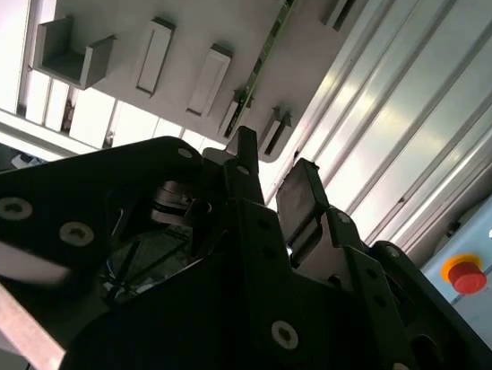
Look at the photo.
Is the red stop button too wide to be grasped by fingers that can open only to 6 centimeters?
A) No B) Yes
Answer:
A
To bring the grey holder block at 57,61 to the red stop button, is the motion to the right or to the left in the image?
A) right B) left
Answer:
A
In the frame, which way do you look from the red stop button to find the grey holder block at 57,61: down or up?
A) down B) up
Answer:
B
